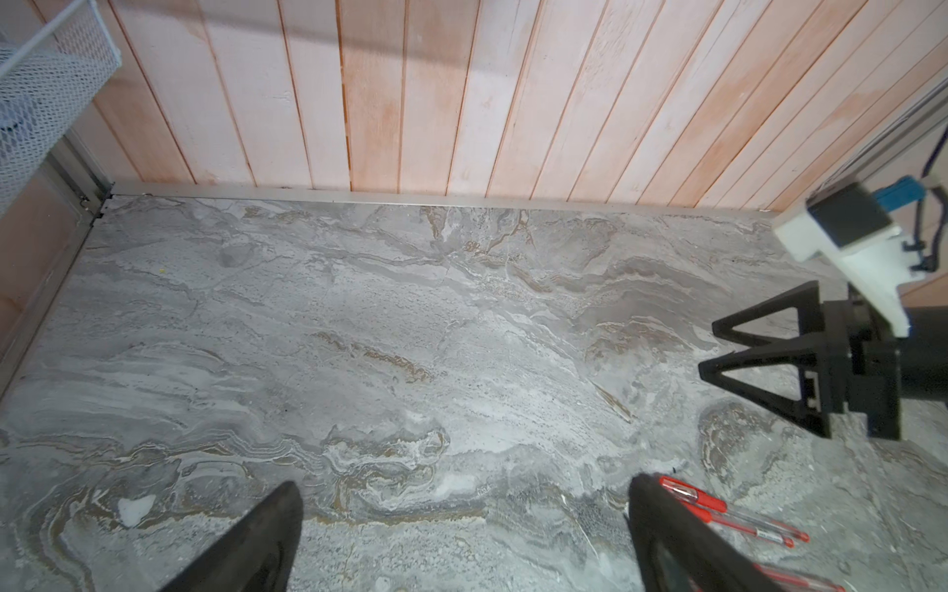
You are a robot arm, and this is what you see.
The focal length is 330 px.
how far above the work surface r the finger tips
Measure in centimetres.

20.0 cm

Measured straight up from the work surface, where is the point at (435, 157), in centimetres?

3.7 cm

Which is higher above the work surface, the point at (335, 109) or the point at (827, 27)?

The point at (827, 27)

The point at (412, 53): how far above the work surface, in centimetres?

14.5 cm

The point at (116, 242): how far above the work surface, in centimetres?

0.0 cm

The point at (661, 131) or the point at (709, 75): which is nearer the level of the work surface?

The point at (661, 131)

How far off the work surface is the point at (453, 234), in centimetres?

0.0 cm

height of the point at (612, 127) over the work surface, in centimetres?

9.7 cm

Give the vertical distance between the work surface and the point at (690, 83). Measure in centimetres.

16.1 cm

